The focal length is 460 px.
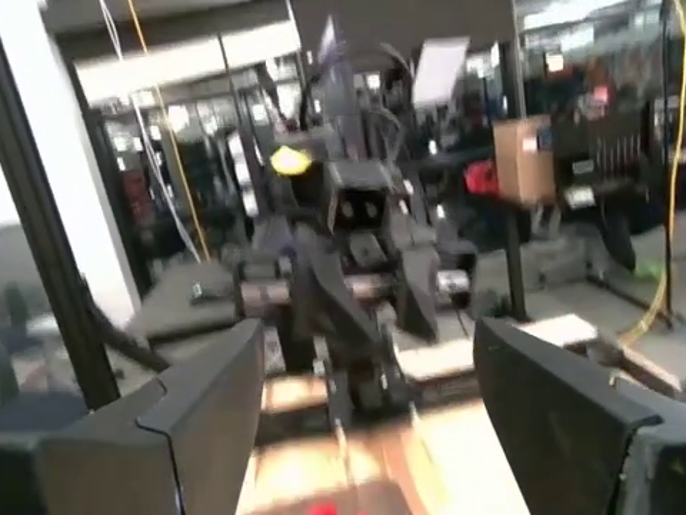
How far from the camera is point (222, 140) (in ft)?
11.333

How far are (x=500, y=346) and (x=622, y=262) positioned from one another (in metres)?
3.472

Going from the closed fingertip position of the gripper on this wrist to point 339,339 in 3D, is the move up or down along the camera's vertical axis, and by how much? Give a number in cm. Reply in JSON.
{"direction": "down", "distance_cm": 3.4}

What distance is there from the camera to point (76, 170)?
3251mm

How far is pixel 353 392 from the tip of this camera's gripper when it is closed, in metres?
0.584

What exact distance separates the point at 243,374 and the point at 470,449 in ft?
1.879

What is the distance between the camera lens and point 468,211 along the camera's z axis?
3.692 meters

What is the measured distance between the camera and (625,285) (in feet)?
9.613

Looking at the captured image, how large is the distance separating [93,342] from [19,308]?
2788 millimetres

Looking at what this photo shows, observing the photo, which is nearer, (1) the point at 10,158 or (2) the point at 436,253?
(2) the point at 436,253

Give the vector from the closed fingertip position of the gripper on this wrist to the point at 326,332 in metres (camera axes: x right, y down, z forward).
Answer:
(-0.019, 0.031, 0.197)

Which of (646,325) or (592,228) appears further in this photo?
(592,228)

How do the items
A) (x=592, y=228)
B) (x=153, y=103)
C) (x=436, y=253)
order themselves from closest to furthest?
(x=436, y=253)
(x=592, y=228)
(x=153, y=103)

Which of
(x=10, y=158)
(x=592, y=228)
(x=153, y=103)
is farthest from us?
(x=153, y=103)

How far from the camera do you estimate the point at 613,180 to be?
2195 millimetres

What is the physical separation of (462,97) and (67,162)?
2.920 metres

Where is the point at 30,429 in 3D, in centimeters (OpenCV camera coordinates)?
(-100.5, 55.4, 144.8)

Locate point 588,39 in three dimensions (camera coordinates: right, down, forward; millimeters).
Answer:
(1830, -1629, 3470)

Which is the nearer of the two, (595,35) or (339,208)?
(339,208)

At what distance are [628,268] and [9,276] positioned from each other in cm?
393.2

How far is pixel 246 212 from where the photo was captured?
239.7cm

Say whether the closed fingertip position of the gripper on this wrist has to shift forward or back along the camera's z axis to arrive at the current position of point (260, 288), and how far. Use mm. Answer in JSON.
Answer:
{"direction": "forward", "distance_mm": 209}

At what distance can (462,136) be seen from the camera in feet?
11.741

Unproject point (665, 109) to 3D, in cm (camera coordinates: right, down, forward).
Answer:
(150.5, -69.1, 217.7)

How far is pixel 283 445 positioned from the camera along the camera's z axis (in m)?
0.660

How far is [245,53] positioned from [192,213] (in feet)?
4.054

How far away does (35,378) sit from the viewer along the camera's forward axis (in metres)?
2.587
